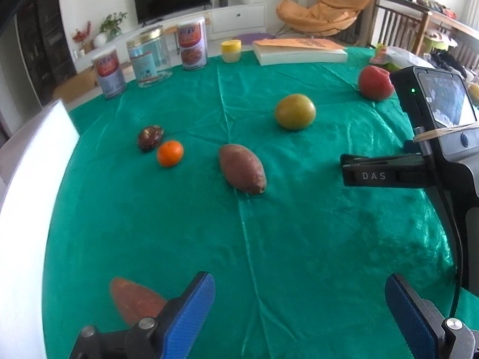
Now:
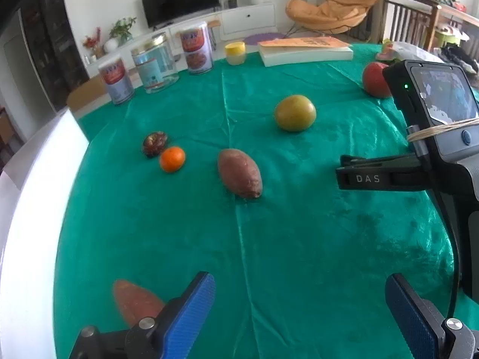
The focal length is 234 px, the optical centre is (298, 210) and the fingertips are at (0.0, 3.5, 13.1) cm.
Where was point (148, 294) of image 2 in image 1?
[150, 293]
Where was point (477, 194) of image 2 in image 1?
[477, 191]
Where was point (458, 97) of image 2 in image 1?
[458, 103]
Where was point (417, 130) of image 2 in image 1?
[423, 131]
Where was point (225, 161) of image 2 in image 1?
[229, 156]
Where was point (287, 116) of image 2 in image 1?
[289, 114]
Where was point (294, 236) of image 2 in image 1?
[299, 232]
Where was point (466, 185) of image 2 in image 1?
[467, 183]
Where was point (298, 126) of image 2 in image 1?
[298, 124]
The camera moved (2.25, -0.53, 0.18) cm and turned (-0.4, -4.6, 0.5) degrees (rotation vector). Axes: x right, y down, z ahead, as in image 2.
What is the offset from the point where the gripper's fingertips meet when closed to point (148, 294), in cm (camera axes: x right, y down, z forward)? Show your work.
Match in image 1: (150, 293)
Lens distortion: too large to triangulate
Depth by eye ≈ 15.2 cm
Right of the camera ≈ -12.1 cm
Down from the camera ≈ 6.8 cm
Offset = (right, down, depth) − fingertips = (-12.1, 6.8, 15.2) − (0.0, 3.5, 13.1) = (-12.1, 3.3, 2.1) cm
Between the fingers? no
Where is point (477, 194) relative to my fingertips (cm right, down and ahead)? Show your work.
Match in image 1: (477, 191)
Lens distortion: too large to triangulate
Depth by eye ≈ 11.8 cm
Right of the camera ≈ 11.5 cm
Down from the camera ≈ -1.1 cm
Offset = (right, down, depth) − fingertips = (11.5, -1.1, 11.8) − (0.0, 3.5, 13.1) = (11.5, -4.6, -1.3) cm
Between the fingers? no
